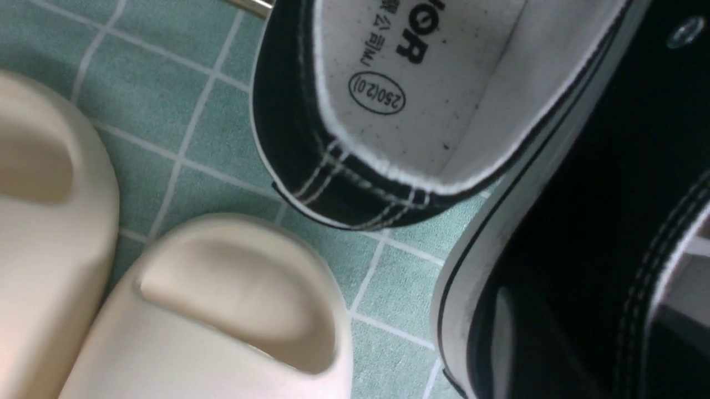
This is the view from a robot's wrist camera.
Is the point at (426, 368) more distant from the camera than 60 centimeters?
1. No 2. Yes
1.
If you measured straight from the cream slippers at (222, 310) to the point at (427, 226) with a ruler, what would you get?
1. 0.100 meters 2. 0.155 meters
1.
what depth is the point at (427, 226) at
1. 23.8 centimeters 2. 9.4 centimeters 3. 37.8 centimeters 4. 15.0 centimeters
1.
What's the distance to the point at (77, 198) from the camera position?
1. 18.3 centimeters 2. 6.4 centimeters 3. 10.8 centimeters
1.
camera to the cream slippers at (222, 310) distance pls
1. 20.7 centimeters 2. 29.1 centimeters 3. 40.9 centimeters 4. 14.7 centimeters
1.
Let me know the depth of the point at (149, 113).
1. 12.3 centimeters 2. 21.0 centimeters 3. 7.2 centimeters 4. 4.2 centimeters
2.
